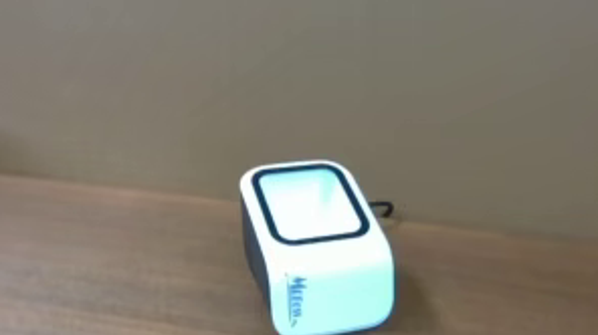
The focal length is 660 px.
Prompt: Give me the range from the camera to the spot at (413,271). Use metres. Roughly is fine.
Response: 0.54 m

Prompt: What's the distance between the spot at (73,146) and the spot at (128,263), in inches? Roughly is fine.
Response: 9 in

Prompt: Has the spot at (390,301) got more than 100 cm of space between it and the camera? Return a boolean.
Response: false

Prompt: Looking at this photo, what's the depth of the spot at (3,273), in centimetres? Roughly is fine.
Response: 53 cm

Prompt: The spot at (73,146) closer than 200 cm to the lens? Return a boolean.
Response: true

